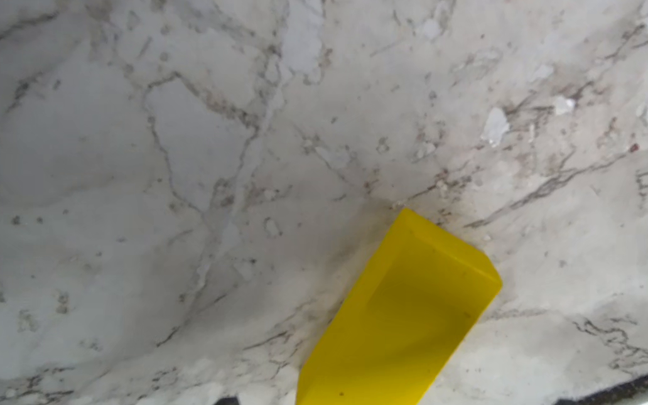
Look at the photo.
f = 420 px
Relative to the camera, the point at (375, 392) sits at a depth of 4.5 inches.
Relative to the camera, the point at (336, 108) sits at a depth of 4.2 inches.
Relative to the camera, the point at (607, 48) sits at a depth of 3.8 inches.
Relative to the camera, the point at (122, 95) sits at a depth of 4.3 inches.
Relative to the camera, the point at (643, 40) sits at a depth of 3.8 inches.
